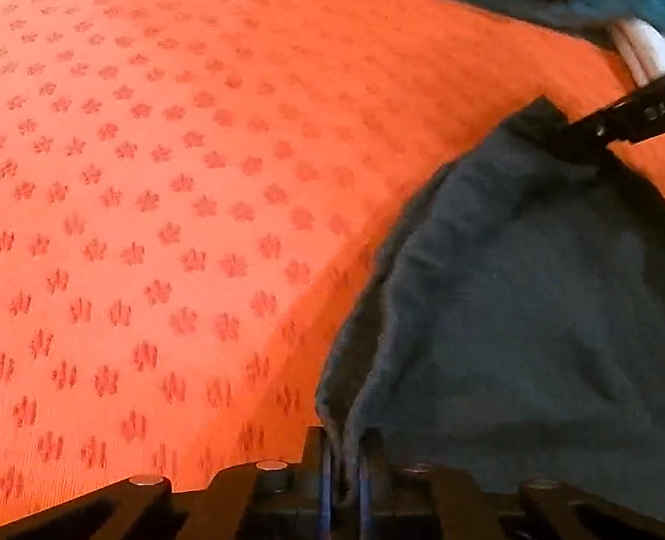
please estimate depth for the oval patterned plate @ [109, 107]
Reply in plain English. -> I can't answer that: there isn't an oval patterned plate in the photo.
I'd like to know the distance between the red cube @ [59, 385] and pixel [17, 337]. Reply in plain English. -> I don't see the red cube anywhere in the frame.
How much distance lies between pixel [513, 169] and pixel [581, 17], point to point? Reply in plain English. -> A straight line from pixel [513, 169] to pixel [581, 17] would be 22.6 cm long.
Give the pixel coordinates of an orange patterned tablecloth. -> [85, 200]
